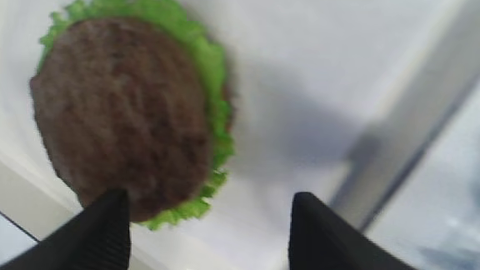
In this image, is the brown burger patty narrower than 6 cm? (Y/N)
N
